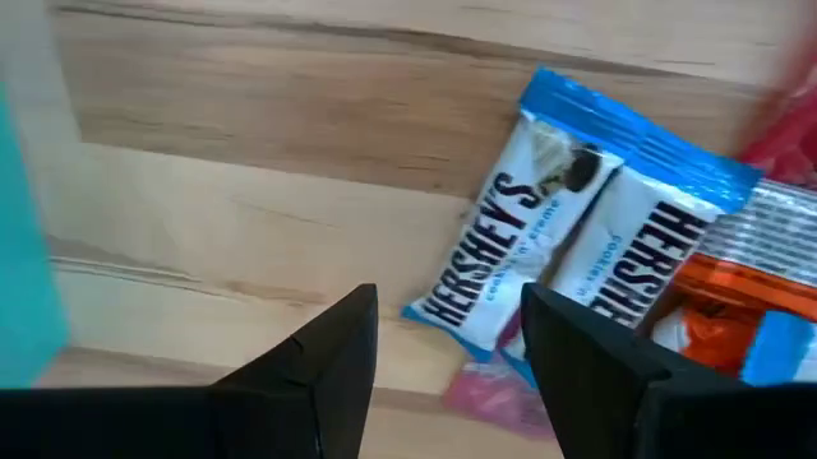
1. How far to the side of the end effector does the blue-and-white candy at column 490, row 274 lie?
1.3 centimetres to the right
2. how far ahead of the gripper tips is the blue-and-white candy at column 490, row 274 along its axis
2.1 centimetres
